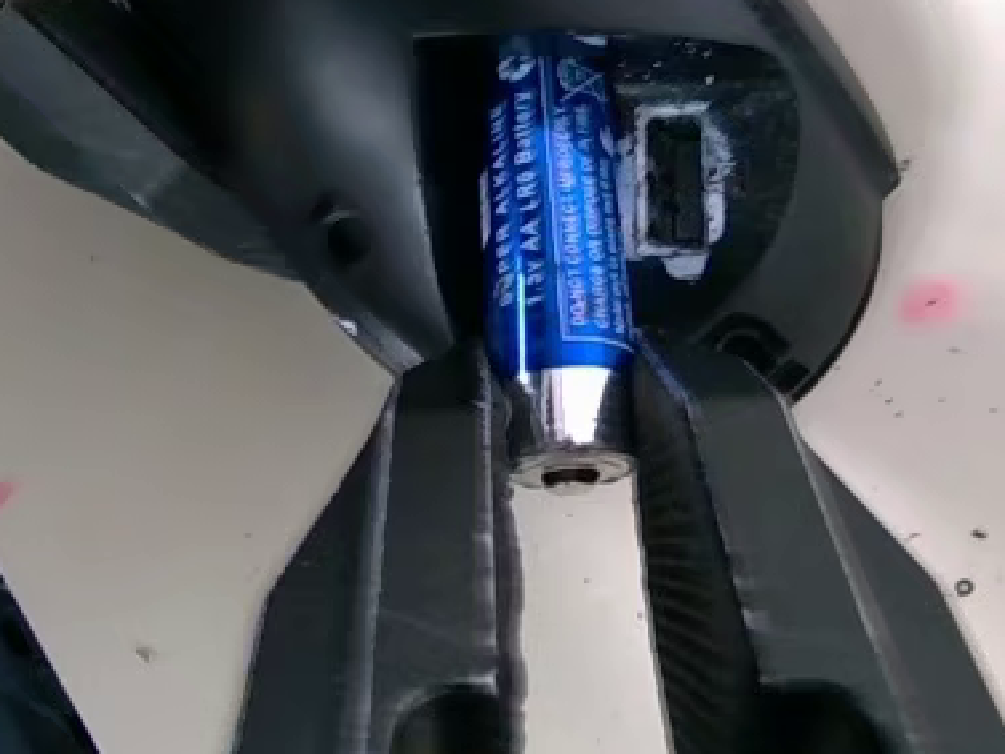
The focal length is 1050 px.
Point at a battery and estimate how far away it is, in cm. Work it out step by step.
Pixel: (558, 323)
Edges: (538, 33), (569, 490)
Apparent span = √((569 − 538)² + (490 − 33)²) = 458 px
Actual span ≈ 4.7 cm
Distance = focal length × actual span ÷ apparent span = 1050 × 4.7 ÷ 458 = 10.8 cm
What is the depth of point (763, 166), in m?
0.109
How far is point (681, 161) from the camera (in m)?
0.112
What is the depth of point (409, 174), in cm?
11.4
